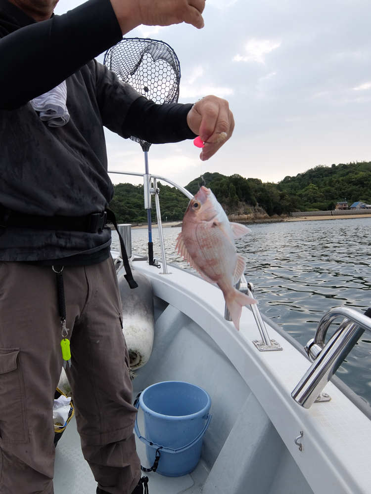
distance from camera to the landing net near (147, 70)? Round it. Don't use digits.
Eight feet

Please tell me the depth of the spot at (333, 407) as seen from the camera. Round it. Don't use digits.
Four feet

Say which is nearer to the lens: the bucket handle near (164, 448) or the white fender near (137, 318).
The bucket handle

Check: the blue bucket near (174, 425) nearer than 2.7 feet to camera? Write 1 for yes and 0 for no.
0

